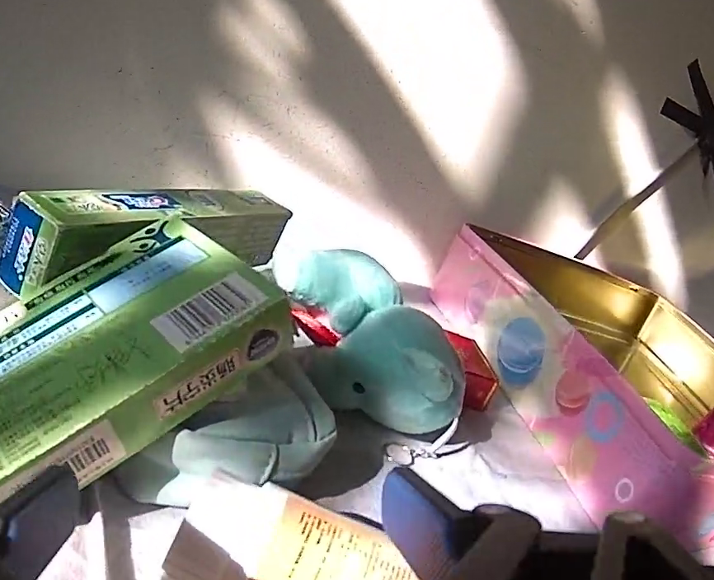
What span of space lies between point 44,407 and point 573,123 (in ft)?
1.66

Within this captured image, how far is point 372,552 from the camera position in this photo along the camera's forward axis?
177 millimetres

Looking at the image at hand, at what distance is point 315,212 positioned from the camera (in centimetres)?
50.8

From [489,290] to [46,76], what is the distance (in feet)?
1.20

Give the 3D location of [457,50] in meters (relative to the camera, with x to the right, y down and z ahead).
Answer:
(0.087, -0.192, 0.470)

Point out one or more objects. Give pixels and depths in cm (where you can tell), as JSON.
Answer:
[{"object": "open pink tin", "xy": [641, 398]}, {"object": "teal plush", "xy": [377, 348], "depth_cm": 29.4}, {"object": "teal pouch", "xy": [253, 439], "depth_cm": 22.2}, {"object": "large green box", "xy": [105, 373], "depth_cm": 18.6}]

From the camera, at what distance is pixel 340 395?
31.3cm

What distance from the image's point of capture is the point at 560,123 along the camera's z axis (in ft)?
1.74

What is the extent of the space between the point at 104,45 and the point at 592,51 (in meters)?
0.41

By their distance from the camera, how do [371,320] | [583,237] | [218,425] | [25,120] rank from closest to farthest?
[218,425] → [371,320] → [25,120] → [583,237]

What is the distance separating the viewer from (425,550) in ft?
0.38

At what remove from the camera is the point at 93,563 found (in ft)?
0.59

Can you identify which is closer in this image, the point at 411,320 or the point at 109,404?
the point at 109,404

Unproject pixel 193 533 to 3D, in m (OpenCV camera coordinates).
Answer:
(-0.046, 0.071, 0.165)

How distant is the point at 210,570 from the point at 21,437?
72mm

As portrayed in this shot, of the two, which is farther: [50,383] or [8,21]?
[8,21]

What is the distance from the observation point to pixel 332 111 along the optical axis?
0.47m

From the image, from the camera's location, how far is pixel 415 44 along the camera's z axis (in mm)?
459
